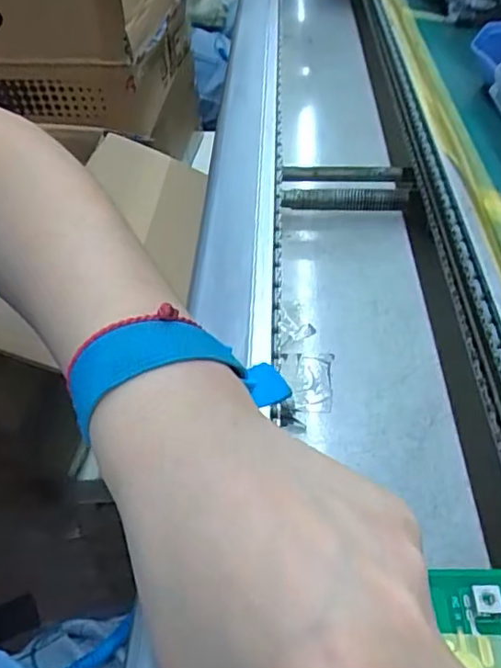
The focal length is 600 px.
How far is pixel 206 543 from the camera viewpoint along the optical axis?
0.152 m

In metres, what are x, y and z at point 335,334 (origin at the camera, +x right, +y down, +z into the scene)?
(0.068, 0.001, 0.475)

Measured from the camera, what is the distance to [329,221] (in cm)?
59.4

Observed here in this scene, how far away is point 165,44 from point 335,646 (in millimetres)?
768

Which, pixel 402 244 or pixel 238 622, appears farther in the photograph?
pixel 402 244

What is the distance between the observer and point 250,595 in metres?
0.142

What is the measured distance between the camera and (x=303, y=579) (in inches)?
5.64

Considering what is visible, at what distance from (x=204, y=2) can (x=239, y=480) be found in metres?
1.212

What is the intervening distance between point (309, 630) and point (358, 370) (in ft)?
1.054

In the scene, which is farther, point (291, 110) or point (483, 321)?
point (291, 110)

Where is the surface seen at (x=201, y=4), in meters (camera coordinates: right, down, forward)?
(-0.093, -0.639, 1.154)

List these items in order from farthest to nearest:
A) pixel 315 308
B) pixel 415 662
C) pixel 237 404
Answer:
pixel 315 308, pixel 237 404, pixel 415 662

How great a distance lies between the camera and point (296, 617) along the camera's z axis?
137mm

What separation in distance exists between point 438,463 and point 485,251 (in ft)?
0.460

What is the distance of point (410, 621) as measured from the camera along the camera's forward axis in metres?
0.140

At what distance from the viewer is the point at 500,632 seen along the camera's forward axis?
219 mm

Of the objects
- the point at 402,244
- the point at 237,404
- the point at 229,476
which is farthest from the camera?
the point at 402,244

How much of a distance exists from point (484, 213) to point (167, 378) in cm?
28.7

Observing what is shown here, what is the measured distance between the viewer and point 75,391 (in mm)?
181

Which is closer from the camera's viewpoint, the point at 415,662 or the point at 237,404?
the point at 415,662

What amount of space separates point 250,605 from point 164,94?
2.345 feet

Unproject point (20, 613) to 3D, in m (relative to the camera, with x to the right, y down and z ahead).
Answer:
(-0.169, 0.206, 0.461)

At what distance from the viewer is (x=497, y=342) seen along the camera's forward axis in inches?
12.74
